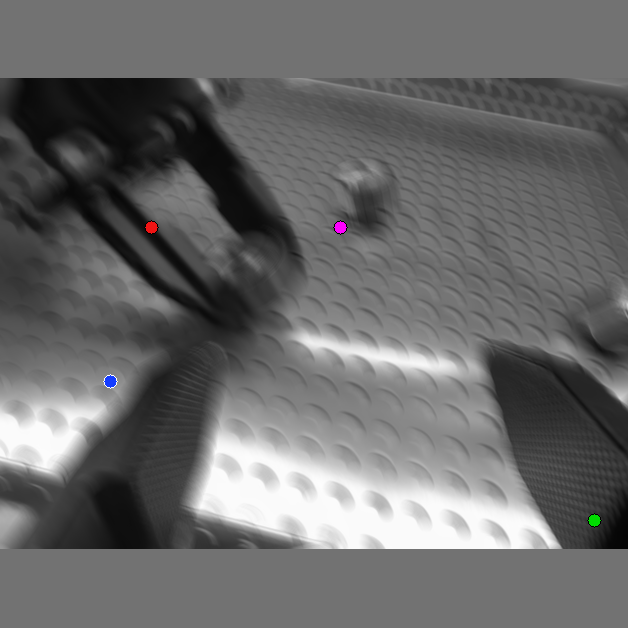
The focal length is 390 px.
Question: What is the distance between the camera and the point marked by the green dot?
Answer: 63 mm

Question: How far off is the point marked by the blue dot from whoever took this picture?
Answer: 176 mm

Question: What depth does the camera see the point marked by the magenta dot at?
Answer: 262 mm

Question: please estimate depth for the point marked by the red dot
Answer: 149 mm

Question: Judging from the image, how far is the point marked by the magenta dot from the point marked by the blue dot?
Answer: 168 mm

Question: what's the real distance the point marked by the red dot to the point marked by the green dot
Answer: 154 mm

